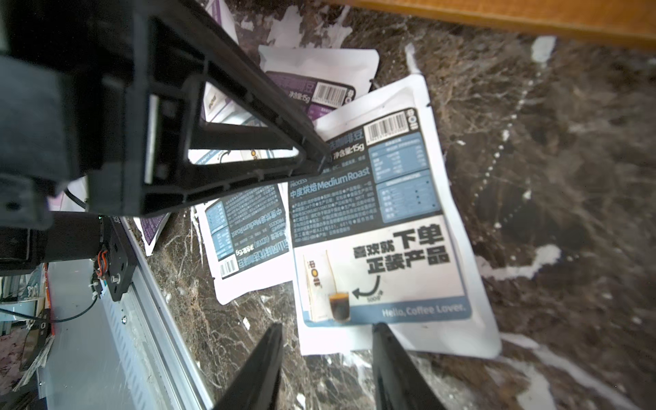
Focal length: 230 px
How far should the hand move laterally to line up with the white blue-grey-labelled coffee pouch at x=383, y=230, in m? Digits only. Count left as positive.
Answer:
-0.029
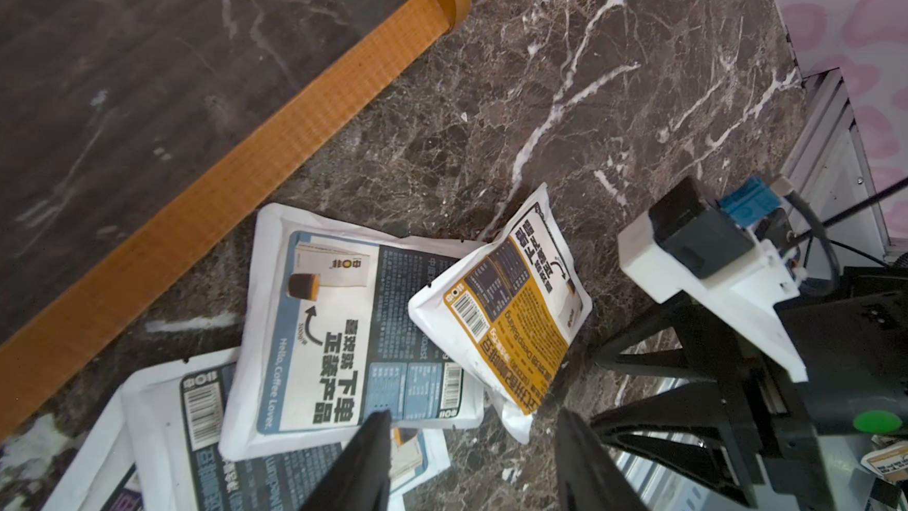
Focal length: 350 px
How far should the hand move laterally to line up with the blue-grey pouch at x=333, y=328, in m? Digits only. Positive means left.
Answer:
0.062
